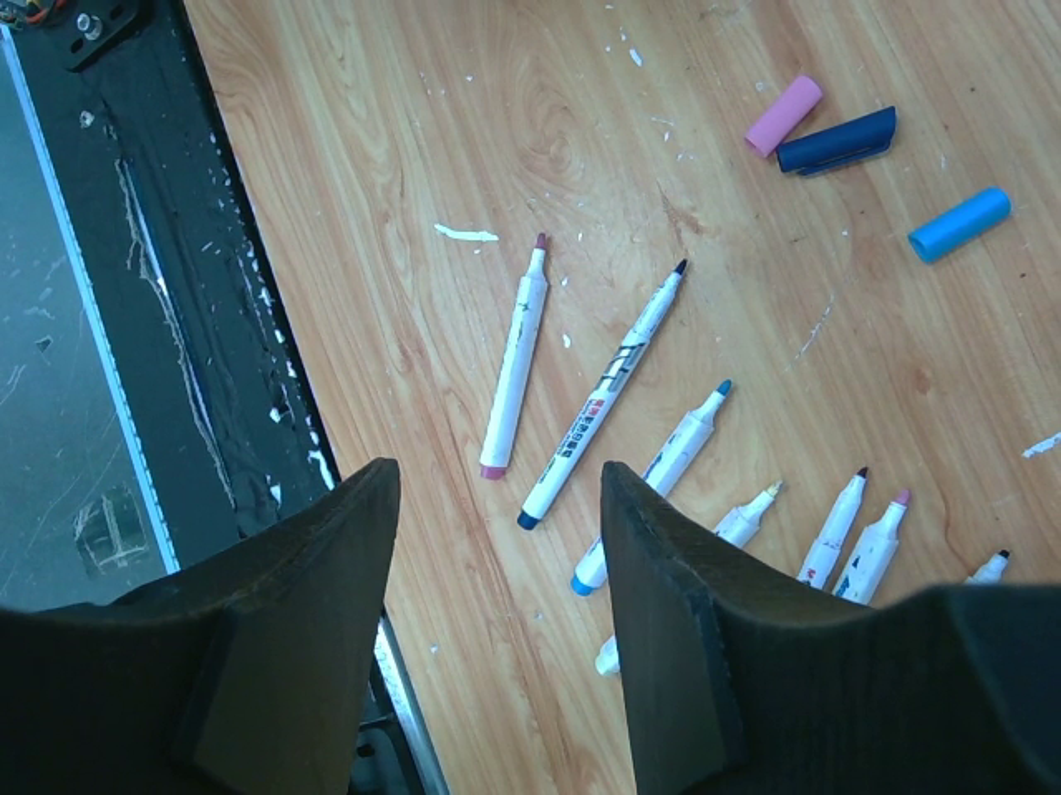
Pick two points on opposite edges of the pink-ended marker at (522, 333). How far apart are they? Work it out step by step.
True size ≈ 11.1 cm
Edges: (490, 477), (545, 236)
Apparent size = √((545 − 490)² + (477 − 236)²) = 247 px
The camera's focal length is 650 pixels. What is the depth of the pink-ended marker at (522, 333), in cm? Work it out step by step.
Distance = focal length × true size ÷ apparent size = 650 × 11.1 ÷ 247 = 29.2 cm
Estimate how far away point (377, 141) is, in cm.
32.1
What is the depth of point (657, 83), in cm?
27.3
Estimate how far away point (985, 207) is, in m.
0.225
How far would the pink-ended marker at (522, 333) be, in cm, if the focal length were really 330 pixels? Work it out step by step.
Distance = focal length × true size ÷ apparent size = 330 × 11.1 ÷ 247 = 14.8 cm
